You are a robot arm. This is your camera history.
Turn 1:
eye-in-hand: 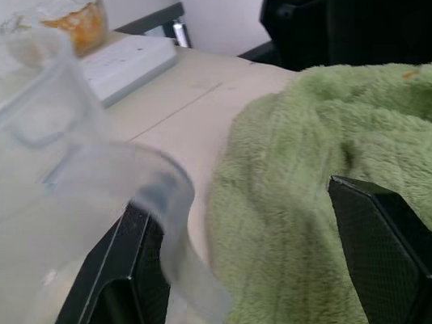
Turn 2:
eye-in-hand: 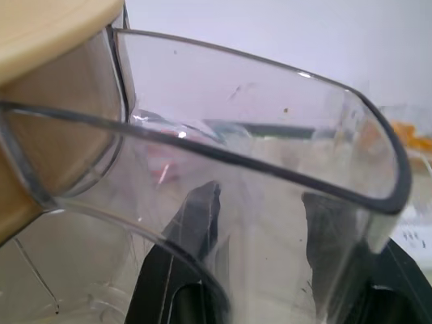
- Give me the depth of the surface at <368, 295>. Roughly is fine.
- 6 centimetres
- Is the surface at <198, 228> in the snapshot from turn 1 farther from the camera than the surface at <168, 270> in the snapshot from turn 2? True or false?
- true
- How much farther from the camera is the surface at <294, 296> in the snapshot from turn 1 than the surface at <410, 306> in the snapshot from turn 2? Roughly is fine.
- 4 centimetres
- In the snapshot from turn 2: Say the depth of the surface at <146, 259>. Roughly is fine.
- 7 centimetres
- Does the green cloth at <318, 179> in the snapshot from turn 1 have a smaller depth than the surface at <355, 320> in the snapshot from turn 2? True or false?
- false
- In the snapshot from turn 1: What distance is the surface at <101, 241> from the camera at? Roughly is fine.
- 7 centimetres
